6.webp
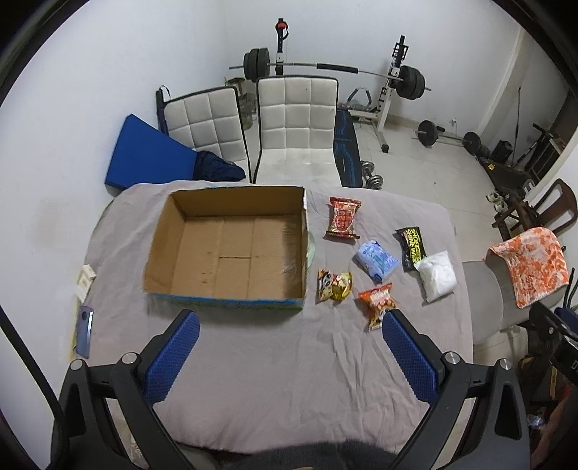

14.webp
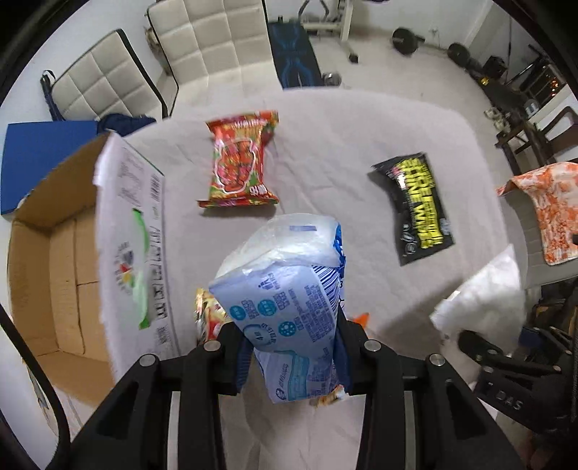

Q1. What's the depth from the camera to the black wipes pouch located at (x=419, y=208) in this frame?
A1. 0.292 m

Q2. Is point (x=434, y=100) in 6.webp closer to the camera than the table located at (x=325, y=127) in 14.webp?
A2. nope

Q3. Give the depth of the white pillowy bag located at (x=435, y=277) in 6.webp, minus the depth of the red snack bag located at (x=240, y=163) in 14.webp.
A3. 0.141 m

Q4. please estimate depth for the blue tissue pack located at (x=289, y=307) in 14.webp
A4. 0.079 m

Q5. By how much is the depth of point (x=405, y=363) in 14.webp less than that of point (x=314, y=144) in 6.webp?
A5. 0.979 m

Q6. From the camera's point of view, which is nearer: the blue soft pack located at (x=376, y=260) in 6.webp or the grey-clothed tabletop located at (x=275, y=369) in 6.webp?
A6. the grey-clothed tabletop

